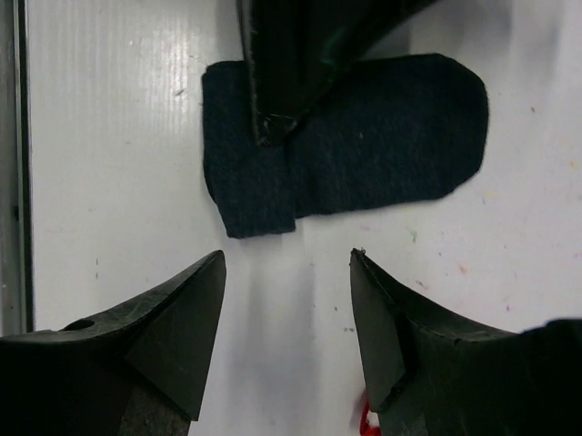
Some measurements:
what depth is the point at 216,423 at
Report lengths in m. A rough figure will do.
0.22m
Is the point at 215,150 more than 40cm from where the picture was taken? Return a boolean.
false
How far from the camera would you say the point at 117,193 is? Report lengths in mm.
196mm
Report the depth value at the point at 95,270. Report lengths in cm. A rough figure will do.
20cm
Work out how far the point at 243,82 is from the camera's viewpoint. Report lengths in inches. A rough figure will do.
7in
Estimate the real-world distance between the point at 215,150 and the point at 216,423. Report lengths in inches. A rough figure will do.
6in
